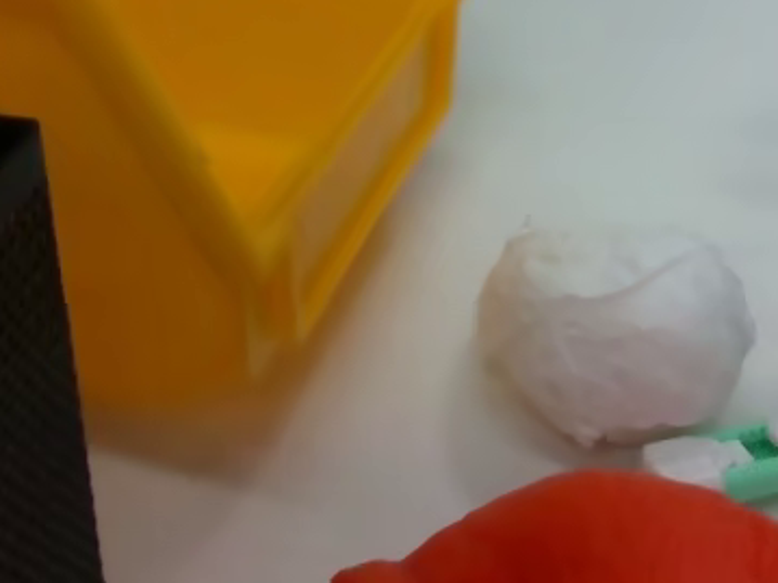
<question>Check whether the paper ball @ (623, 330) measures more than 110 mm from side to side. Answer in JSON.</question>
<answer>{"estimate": false}</answer>
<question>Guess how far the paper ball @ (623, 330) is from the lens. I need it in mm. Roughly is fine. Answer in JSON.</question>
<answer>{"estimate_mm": 264}</answer>
